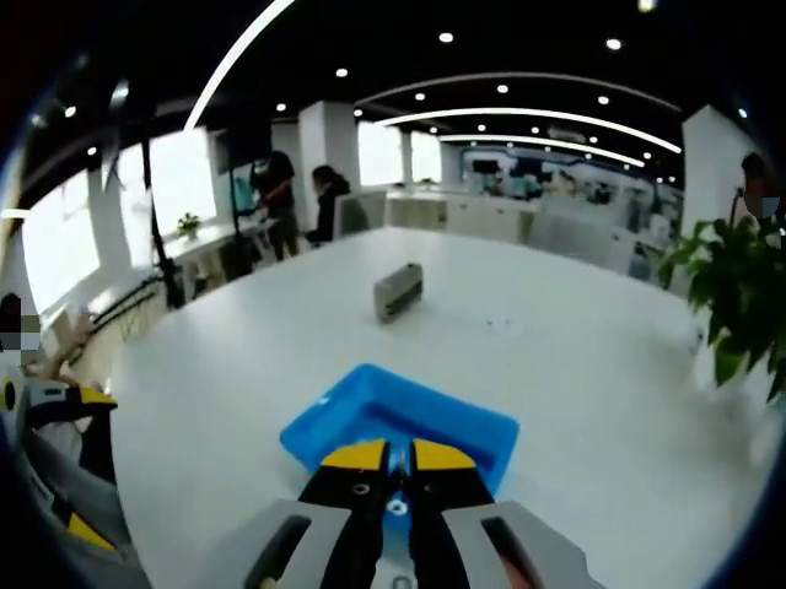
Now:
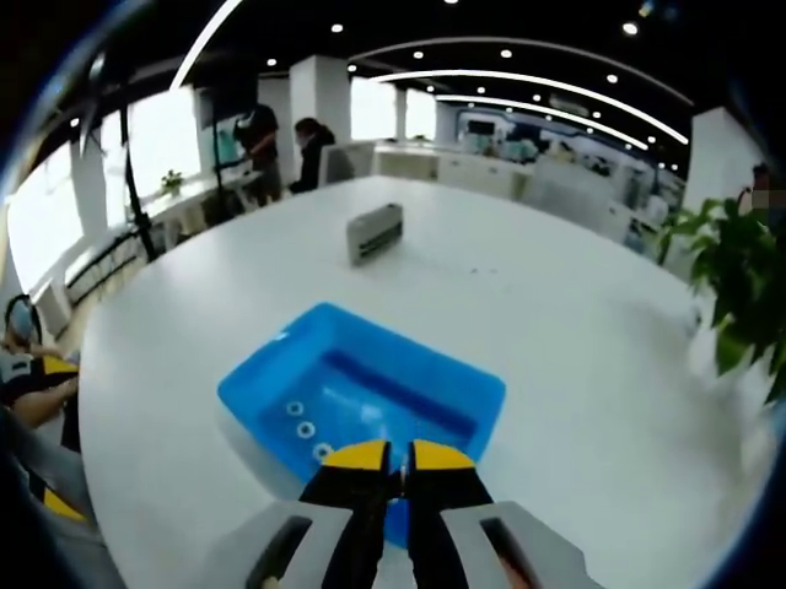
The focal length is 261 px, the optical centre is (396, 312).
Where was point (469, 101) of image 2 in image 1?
[471, 139]
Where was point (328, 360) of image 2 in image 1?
[369, 411]
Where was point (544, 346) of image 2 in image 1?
[553, 387]
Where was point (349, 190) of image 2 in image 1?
[365, 244]
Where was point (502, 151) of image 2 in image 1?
[507, 188]
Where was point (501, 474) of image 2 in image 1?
[519, 496]
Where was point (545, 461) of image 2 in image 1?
[556, 484]
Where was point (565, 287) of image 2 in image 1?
[572, 329]
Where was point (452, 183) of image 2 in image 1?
[462, 229]
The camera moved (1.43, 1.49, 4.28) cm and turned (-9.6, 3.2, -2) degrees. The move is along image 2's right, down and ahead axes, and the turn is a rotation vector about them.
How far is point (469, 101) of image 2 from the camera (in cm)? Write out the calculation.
In image 1: (471, 139)
Lens distortion: too large to triangulate
Depth by eye ≈ 398.8 cm
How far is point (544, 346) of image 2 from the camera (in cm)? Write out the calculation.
In image 1: (553, 387)
Lens distortion: too large to triangulate
Depth by eye ≈ 25.7 cm
